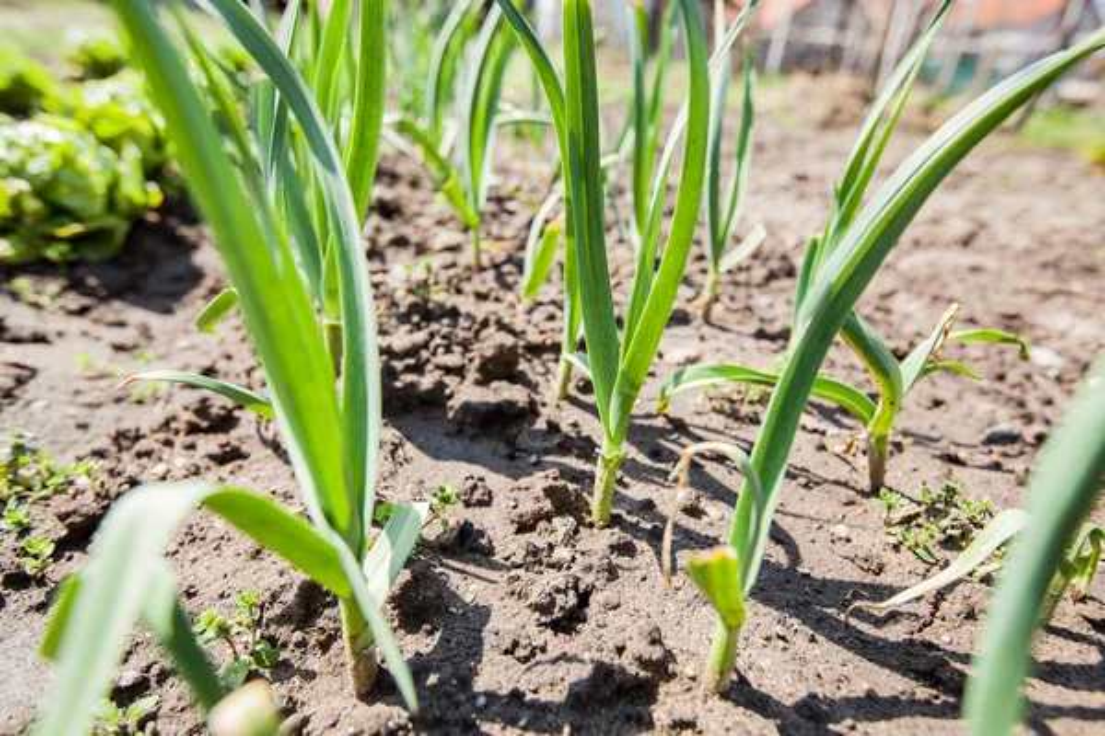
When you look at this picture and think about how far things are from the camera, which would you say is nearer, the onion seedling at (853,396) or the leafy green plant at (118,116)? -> the onion seedling
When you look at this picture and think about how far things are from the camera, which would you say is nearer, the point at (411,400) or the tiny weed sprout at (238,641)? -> the tiny weed sprout at (238,641)
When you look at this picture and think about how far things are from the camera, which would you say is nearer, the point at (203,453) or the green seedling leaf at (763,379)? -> the green seedling leaf at (763,379)
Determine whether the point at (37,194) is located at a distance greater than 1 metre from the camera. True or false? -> false
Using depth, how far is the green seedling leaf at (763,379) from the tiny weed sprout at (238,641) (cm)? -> about 27.7 centimetres
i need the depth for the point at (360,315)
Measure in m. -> about 0.335 metres
